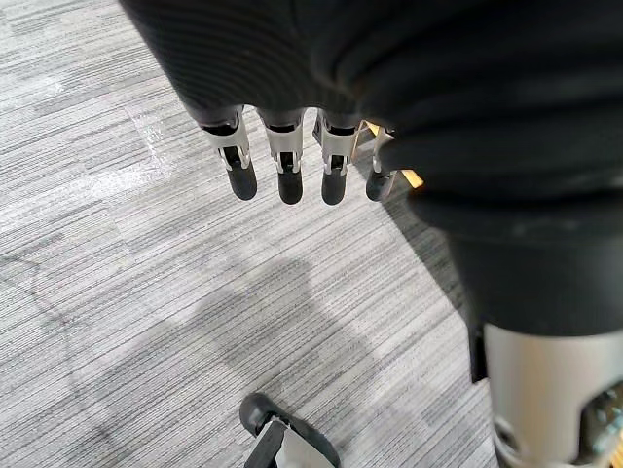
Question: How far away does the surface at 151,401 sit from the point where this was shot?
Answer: approx. 46.2 cm

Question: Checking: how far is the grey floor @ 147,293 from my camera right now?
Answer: approx. 50.4 cm

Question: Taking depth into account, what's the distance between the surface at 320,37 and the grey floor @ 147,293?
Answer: approx. 55.2 cm

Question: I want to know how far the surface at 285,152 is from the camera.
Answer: approx. 15.0 cm

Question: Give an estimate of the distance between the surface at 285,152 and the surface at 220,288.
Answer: approx. 42.8 cm

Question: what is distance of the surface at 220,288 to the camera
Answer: approx. 52.6 cm

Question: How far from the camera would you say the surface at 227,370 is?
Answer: approx. 49.1 cm

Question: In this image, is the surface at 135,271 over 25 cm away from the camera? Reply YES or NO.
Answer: YES

